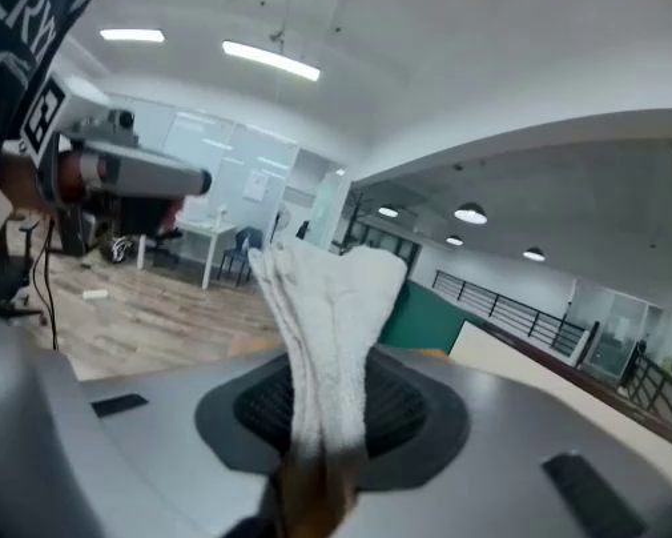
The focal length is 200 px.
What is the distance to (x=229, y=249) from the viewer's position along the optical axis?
2.516m

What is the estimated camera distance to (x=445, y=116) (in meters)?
1.364

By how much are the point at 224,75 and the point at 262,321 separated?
11.977ft

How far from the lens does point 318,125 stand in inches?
106.45

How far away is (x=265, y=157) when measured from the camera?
2.649m

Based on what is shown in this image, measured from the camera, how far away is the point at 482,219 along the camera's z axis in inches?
106.34

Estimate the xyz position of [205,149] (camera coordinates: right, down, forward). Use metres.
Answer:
(-1.959, -1.701, 2.347)

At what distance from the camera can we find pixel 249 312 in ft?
6.759

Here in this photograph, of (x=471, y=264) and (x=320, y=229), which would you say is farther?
(x=471, y=264)

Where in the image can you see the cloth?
(328,300)

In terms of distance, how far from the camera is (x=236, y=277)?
8.869 ft

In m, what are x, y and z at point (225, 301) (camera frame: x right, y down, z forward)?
(-1.192, 0.376, 2.042)

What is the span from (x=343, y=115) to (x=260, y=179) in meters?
1.758

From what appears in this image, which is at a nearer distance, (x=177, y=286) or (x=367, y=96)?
(x=177, y=286)

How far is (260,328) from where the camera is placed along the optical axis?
74.60 inches

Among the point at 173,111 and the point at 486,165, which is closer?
the point at 173,111

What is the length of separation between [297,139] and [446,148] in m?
2.278

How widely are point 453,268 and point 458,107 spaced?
25.412 ft
